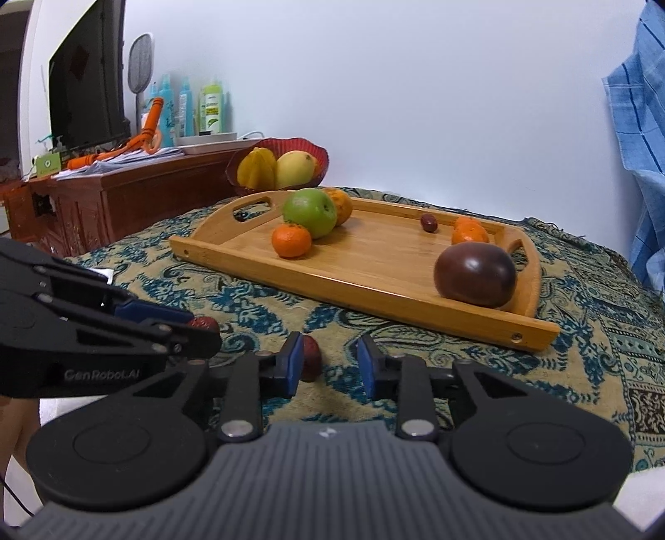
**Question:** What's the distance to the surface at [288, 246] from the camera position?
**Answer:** 11.8 in.

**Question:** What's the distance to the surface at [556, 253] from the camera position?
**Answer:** 14.8 in.

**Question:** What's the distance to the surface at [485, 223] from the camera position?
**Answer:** 15.5 in.

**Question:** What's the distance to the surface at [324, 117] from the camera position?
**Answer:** 29.8 in.

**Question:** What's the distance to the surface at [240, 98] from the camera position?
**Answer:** 33.4 in.

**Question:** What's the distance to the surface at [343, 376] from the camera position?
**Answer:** 7.4 in.

